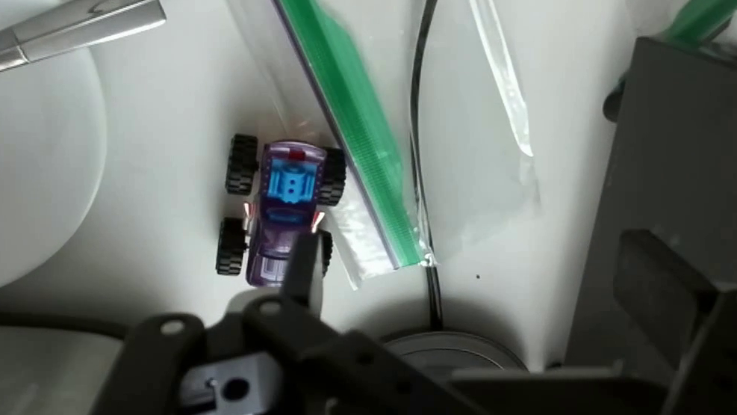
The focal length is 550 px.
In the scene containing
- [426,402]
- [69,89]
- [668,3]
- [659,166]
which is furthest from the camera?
[668,3]

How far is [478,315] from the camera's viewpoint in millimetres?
314

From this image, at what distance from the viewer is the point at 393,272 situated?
11.42 inches

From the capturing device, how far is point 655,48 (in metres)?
0.246

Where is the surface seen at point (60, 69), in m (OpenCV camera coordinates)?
(-0.126, -0.056, 0.222)

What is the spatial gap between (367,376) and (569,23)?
0.235 meters

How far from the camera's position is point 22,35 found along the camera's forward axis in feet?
0.688

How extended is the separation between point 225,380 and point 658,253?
10.9 centimetres

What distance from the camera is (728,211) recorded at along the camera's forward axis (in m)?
0.211

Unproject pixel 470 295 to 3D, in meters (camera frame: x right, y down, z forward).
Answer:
(0.057, 0.049, 0.308)

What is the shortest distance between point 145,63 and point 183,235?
81 millimetres

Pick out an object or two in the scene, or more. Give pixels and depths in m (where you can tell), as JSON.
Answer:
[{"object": "toy car", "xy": [288, 212], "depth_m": 0.223}, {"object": "white plate", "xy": [4, 170], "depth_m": 0.232}, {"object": "black cord", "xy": [417, 95]}]

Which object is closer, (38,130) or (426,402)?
(426,402)

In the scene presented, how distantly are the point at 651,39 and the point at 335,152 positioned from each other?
15.5cm

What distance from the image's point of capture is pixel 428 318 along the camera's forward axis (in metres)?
0.306

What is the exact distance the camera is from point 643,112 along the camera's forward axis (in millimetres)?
255

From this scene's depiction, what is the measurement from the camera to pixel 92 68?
226 millimetres
